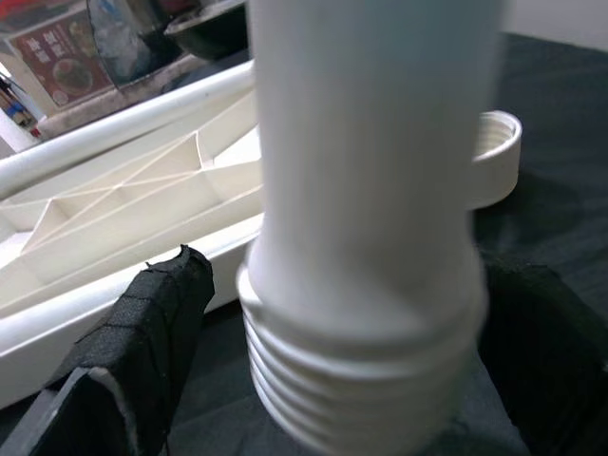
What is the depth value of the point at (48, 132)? About 98.5 cm
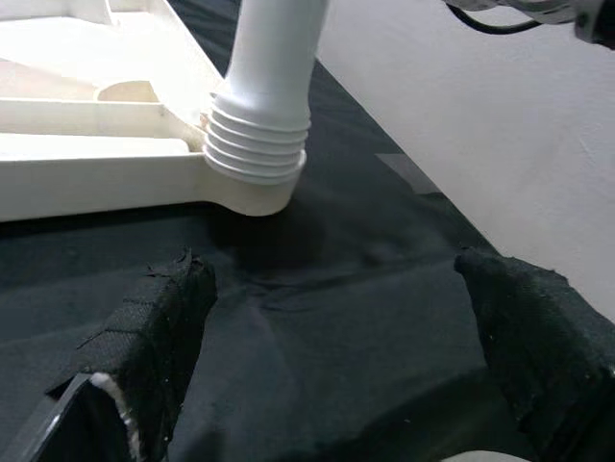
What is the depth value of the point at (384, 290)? About 24.3 cm
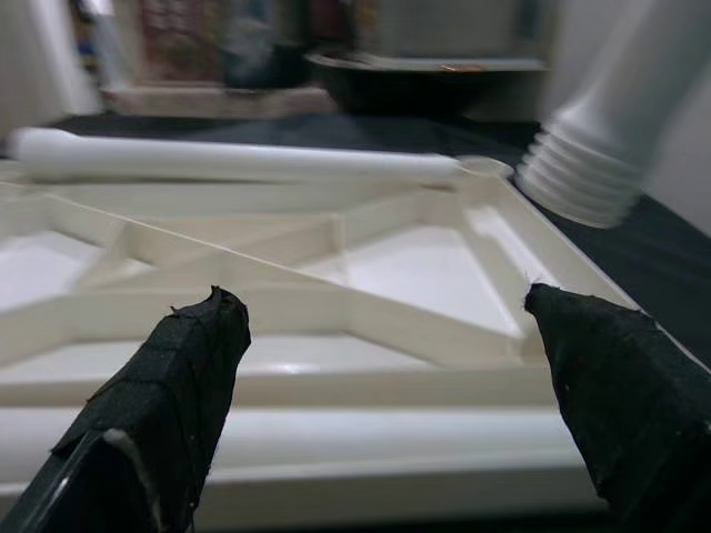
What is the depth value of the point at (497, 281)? About 30.5 cm
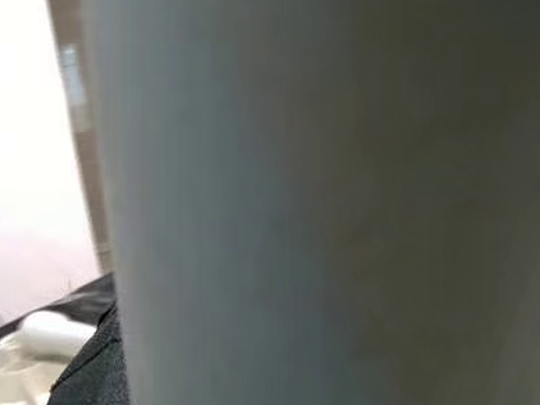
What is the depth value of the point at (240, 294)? About 4.9 cm
